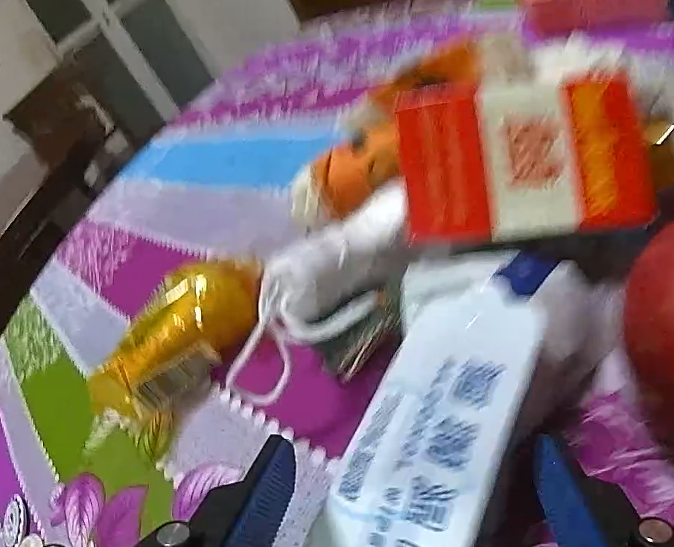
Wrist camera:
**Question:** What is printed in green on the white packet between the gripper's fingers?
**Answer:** The printing is blue, not green.

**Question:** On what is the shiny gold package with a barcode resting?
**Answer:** On the patterned tablecloth.

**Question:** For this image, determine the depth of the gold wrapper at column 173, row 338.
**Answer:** Close to 0.187 m.

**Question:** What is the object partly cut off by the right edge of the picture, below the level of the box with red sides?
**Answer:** It is a smooth, rounded red object.

